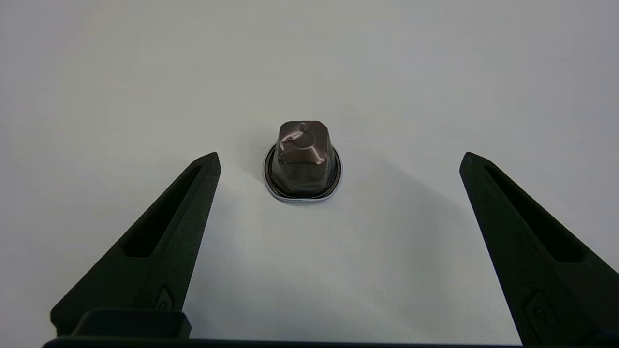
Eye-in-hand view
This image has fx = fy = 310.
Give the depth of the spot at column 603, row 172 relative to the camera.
Around 16 centimetres.
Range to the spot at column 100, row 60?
Around 17 centimetres.
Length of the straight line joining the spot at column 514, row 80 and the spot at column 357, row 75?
Around 9 centimetres.
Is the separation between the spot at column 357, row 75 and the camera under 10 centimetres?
No.
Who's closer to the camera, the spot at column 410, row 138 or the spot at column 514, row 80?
The spot at column 410, row 138.
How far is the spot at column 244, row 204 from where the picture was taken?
Around 14 centimetres.
